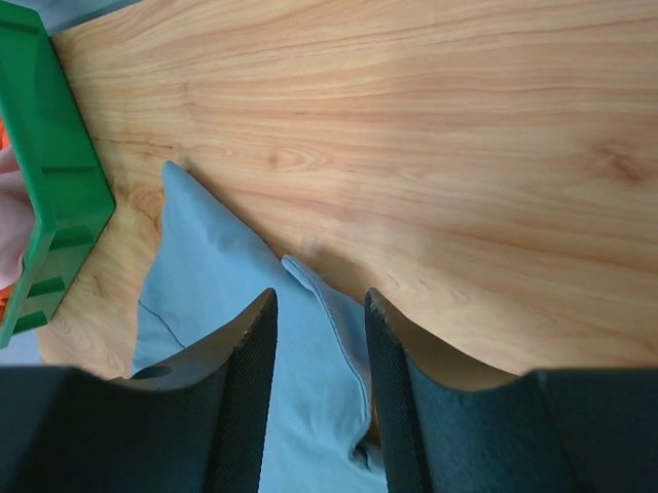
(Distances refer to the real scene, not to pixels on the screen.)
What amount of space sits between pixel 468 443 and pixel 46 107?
411mm

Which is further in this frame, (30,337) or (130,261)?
(30,337)

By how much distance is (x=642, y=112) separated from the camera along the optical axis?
111 mm

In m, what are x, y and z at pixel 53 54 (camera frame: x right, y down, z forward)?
(-0.255, -0.179, 0.370)

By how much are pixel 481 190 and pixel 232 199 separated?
146 mm

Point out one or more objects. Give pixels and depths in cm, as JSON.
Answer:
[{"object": "shirt", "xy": [227, 278], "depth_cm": 23.5}]

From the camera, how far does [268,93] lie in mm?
204

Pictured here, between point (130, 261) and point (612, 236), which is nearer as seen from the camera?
point (612, 236)

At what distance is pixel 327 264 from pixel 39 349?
0.66 meters

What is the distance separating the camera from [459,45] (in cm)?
13.9

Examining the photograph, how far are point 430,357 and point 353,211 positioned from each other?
0.348 ft

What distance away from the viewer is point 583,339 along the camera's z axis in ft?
0.42

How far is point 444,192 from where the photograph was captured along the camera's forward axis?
0.499 feet

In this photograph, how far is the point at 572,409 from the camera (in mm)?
32

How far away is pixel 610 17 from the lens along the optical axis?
11.2cm

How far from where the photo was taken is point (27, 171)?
0.30 m

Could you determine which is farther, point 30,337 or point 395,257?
point 30,337

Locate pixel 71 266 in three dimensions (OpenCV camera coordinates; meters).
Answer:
(-0.264, 0.023, 0.412)
